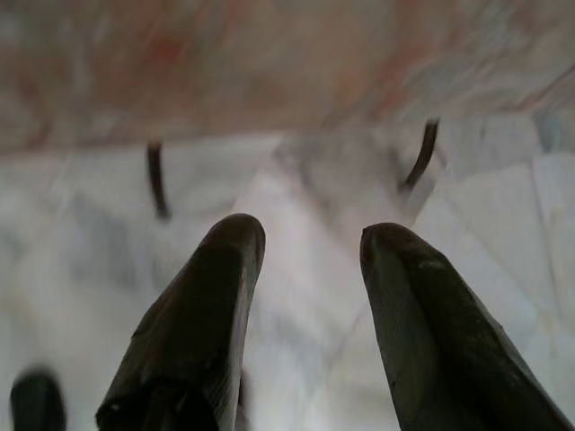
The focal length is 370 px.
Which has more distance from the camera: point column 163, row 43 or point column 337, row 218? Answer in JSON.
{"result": "point column 337, row 218"}
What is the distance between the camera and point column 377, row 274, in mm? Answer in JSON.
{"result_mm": 89}
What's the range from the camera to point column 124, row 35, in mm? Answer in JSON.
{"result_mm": 252}
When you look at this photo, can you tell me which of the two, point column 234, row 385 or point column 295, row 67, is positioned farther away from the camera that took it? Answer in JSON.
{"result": "point column 295, row 67"}
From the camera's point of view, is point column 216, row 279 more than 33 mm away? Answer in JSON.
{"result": true}
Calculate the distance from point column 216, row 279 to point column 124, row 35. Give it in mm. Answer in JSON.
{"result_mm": 252}
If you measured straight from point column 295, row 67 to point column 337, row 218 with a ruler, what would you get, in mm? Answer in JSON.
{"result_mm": 423}
